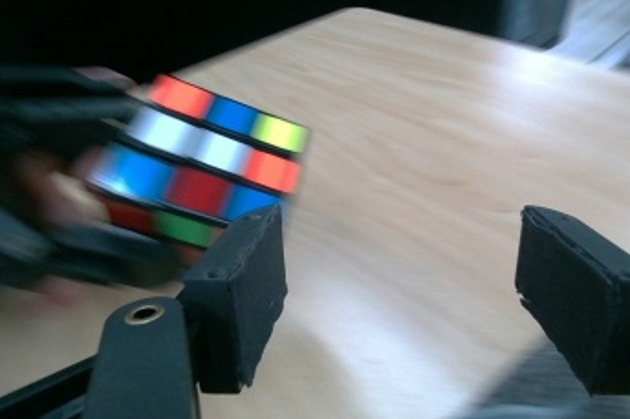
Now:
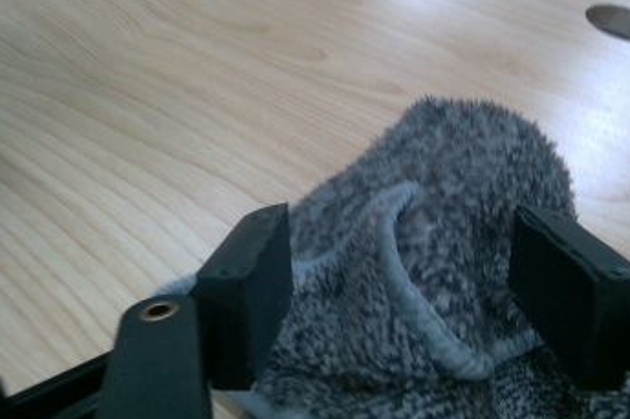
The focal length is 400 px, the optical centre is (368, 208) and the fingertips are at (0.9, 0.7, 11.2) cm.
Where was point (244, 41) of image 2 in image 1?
[446, 195]
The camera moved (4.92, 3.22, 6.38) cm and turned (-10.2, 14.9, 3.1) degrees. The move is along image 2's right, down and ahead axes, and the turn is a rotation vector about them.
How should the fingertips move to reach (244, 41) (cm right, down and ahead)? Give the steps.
Same point in image 1: (446, 195)
Lens distortion: small
Without the rotation = (446, 195) rotated by (10.2, -14.9, -3.1) degrees = (339, 122)
Parallax in x = 339 - 244 = 95 px
Pixels from centre = 339 - 368 = -29 px
Depth = (focal length * move right - pixels from centre * move ahead) / parallax = (400 * 4.92 - (-29) * 6.38) / 95 = (1968 - (-185.02)) / 95 = 2153.02 / 95 = 22.7 cm
Right of the camera = (x - centre x) * depth / focal length = (244 - 368) * 22.7 / 400 = -7.0 cm
Down from the camera = (y - centre y) * depth / focal length = (41 - 208) * 22.7 / 400 = -9.5 cm
Offset = (right, down, depth) - fingertips = (-7.0, -9.5, 22.7) - (0.9, 0.7, 11.2) = (-7.9, -10.2, 11.5) cm
Between the fingers? no
